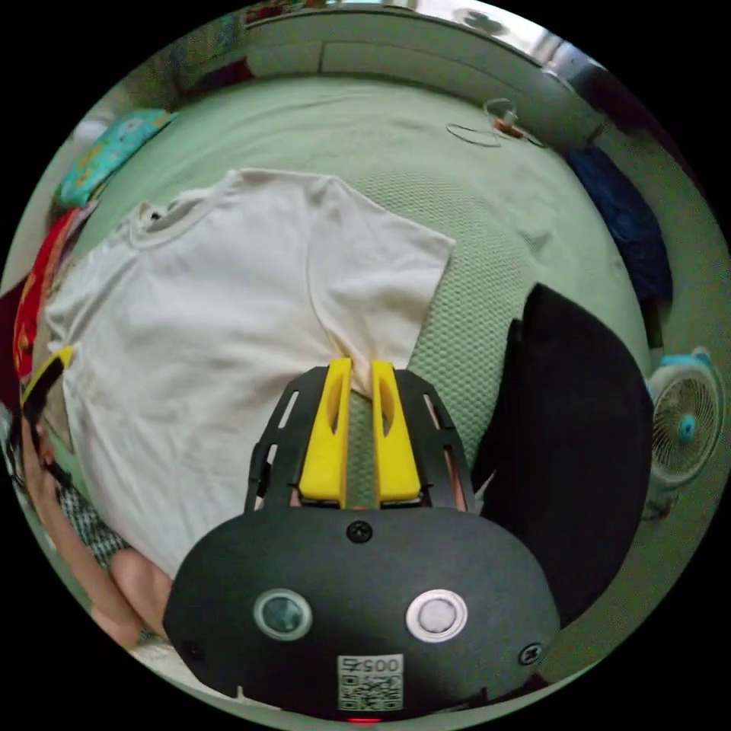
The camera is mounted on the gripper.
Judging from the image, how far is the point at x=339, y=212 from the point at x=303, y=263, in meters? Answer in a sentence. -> The straight-line distance between the point at x=339, y=212 and the point at x=303, y=263 is 0.068 m.
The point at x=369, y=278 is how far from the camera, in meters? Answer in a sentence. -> The point at x=369, y=278 appears at a camera distance of 0.156 m.
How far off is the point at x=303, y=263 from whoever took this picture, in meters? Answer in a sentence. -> In this image, the depth of the point at x=303, y=263 is roughly 0.159 m.
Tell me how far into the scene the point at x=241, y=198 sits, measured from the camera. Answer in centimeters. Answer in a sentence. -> The point at x=241, y=198 lies at roughly 16.0 cm from the camera.
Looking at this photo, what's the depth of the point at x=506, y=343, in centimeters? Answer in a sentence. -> The distance between the lens and the point at x=506, y=343 is 16.6 cm.
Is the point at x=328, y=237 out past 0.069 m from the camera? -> yes
